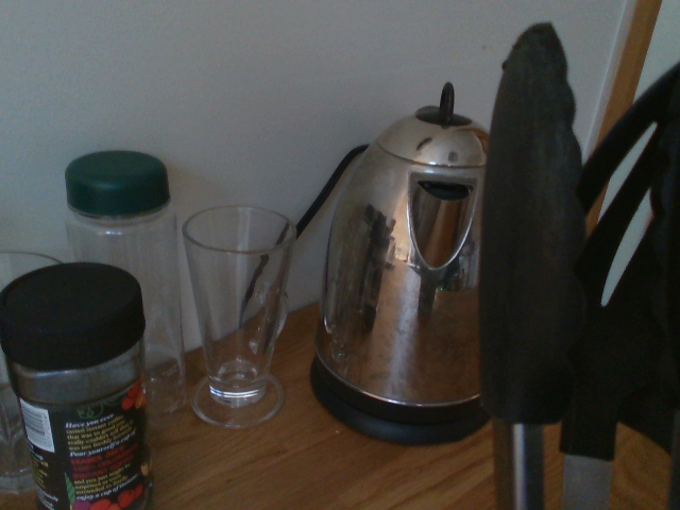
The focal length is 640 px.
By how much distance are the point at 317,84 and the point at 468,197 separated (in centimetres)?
16.9

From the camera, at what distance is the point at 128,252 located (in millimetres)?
407

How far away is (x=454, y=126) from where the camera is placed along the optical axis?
447 millimetres

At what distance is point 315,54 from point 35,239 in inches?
9.58

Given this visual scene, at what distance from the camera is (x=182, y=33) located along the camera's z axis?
437mm

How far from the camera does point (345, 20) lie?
0.51 metres

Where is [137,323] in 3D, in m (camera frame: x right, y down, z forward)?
(-0.101, 0.037, 0.321)

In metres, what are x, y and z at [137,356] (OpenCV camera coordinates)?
(-0.103, 0.054, 0.326)

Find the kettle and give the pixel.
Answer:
(405, 286)

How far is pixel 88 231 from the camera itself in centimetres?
39.6

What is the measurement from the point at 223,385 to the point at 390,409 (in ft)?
0.42

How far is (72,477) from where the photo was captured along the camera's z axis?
12.93 inches

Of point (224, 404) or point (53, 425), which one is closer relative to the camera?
point (53, 425)

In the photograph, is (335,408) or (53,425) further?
(335,408)

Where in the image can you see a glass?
(235, 308)

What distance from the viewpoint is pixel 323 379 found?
0.51 m

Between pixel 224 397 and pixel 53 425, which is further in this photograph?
pixel 224 397

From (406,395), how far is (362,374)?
3.5cm

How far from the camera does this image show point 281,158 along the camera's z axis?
20.77 inches
